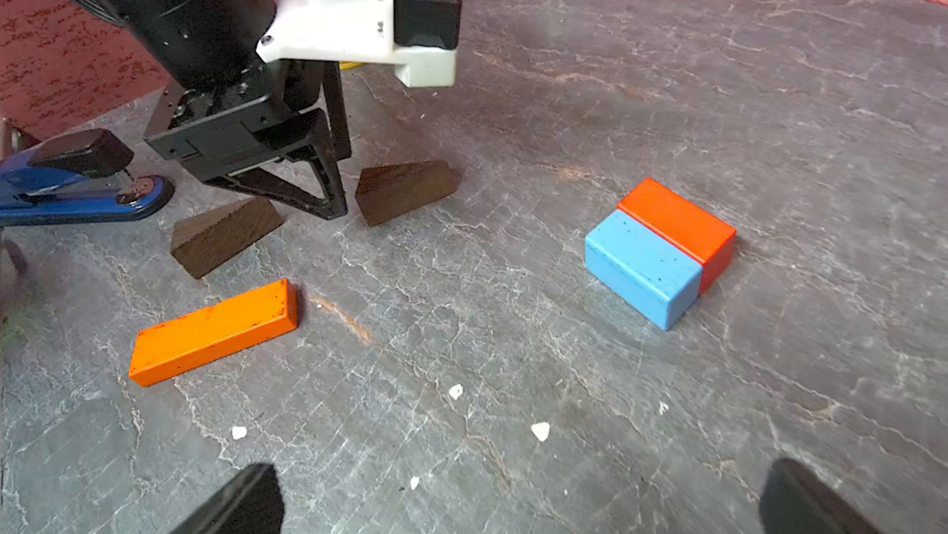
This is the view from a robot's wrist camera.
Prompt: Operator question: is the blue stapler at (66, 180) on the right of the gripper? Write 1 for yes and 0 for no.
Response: 0

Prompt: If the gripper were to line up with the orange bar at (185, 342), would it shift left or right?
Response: left

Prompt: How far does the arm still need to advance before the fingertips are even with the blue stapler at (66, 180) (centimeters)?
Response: 27.9 cm

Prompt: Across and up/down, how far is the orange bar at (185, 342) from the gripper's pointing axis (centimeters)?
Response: 19.0 cm left / 10.5 cm down

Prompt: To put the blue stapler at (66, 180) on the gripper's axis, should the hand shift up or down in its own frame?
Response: down

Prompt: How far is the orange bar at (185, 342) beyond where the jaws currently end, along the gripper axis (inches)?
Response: 6.4 in

